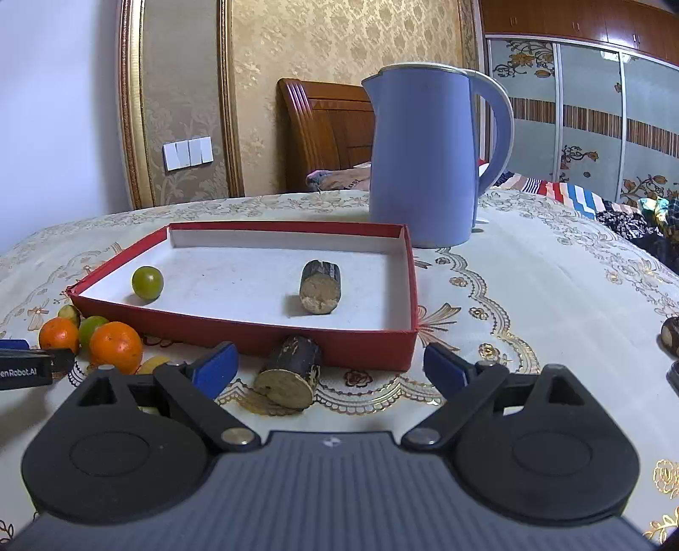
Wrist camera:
Looking from the camera, where would a wedge on the dark cut cylinder chunk at (321, 284) stop it from drifting sideways into the blue kettle at (425, 182), right or left? Return JSON.
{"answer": "right"}
Trimming the image from the bottom edge upward, which of the blue kettle at (425, 182) or the dark cut cylinder chunk at (321, 284) stays visible longer? Return JSON.
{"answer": "the blue kettle"}
If a robot used the blue kettle at (425, 182)'s position as its estimate of where the dark cut cylinder chunk at (321, 284) is, which way would that estimate be off in the image, left or right? Return JSON.
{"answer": "right"}
If someone assumed the dark cut cylinder chunk at (321, 284) was exactly as large as the blue kettle at (425, 182), would they underestimate or overestimate the size of the dark cut cylinder chunk at (321, 284)? Return JSON.
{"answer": "overestimate"}
